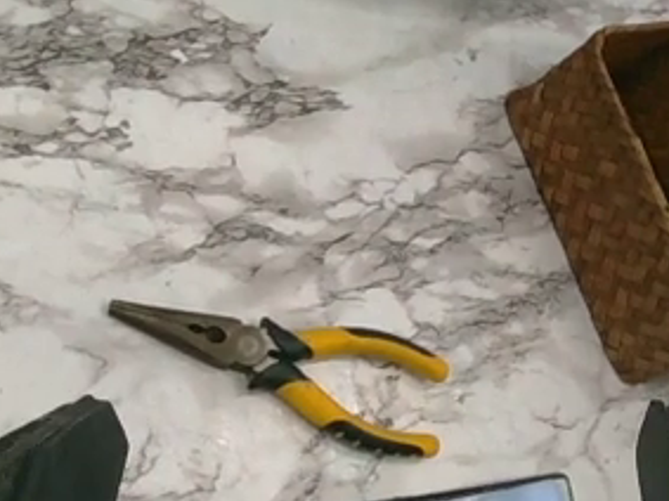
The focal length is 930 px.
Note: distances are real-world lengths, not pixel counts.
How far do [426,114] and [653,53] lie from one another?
0.545 feet

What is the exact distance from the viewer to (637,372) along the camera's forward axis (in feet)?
1.671

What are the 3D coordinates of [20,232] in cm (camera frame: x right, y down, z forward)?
(-12.9, -0.7, 39.6)

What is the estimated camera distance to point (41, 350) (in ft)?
1.255

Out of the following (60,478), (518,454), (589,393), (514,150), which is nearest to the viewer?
(60,478)

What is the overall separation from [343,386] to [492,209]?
0.149 m

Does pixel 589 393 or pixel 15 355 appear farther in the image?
pixel 589 393

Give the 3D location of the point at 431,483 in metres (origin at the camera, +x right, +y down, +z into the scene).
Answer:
(0.047, 0.113, 0.442)

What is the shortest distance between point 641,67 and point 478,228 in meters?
0.177

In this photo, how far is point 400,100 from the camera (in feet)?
1.707

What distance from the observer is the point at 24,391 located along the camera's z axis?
374 millimetres

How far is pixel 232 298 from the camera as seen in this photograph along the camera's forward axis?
0.429 meters

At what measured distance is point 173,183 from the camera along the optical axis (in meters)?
0.437

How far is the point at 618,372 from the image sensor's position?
0.521m

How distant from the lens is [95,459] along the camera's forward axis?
14.1 cm

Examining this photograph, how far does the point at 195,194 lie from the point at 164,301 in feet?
0.182

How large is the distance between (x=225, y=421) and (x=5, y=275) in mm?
108

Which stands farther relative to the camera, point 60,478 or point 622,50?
point 622,50

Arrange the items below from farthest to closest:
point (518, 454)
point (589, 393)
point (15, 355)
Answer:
1. point (589, 393)
2. point (518, 454)
3. point (15, 355)

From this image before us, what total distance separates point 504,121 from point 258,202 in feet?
0.581

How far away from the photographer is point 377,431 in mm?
420

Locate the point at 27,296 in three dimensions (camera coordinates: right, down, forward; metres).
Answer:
(-0.124, 0.019, 0.388)
